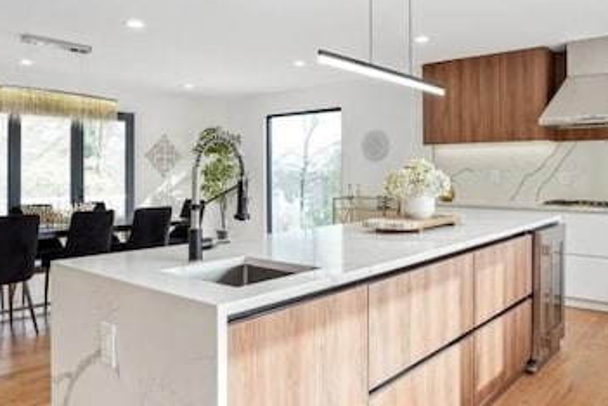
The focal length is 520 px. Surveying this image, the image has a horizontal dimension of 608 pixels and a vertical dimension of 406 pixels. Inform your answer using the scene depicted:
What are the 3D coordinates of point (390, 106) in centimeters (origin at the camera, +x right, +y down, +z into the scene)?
(110, -123, 654)

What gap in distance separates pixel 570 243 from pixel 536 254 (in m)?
1.63

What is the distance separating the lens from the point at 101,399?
1.68 meters

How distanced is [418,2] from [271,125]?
4763 millimetres

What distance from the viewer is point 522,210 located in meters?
4.53

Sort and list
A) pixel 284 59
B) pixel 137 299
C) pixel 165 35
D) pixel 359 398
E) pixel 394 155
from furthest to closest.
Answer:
pixel 394 155
pixel 284 59
pixel 165 35
pixel 359 398
pixel 137 299

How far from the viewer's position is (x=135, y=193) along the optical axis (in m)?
7.24

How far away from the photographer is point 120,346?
1595mm

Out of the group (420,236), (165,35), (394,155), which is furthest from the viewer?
(394,155)

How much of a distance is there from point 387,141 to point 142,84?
329cm

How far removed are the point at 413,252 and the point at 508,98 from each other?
3.46 meters

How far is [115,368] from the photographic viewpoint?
5.32 feet

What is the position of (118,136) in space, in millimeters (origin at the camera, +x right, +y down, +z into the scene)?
(-2497, -919, 7066)

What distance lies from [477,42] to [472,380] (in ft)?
10.2

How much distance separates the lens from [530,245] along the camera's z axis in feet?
10.5

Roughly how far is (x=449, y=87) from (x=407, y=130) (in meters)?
1.13

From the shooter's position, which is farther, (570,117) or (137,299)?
(570,117)

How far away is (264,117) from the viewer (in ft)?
26.1

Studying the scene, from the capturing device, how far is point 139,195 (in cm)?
729

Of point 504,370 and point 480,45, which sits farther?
point 480,45

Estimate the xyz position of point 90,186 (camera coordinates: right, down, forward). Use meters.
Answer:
(-2.74, -0.23, 6.79)

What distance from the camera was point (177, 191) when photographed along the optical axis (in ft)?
25.6

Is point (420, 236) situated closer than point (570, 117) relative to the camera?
Yes
